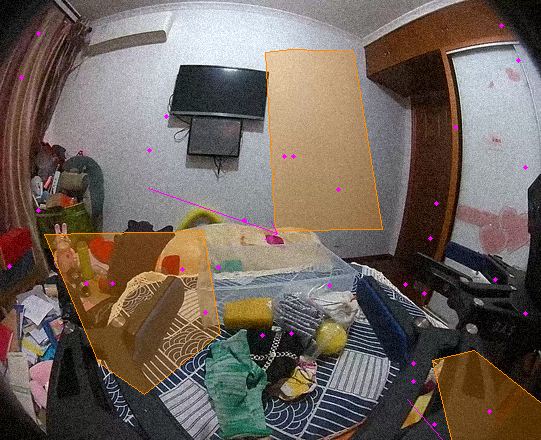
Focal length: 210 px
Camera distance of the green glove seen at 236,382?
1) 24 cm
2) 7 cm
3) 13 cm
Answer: 3) 13 cm
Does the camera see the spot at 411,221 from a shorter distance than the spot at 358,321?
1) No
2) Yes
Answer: 1) No
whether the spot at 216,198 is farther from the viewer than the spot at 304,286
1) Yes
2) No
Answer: 1) Yes
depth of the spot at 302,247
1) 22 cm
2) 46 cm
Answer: 2) 46 cm
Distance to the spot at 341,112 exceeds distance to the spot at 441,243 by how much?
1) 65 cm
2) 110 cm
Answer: 1) 65 cm
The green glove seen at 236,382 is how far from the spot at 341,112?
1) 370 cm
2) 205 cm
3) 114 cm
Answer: 2) 205 cm
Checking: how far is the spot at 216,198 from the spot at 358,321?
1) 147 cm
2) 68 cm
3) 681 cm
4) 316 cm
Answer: 1) 147 cm
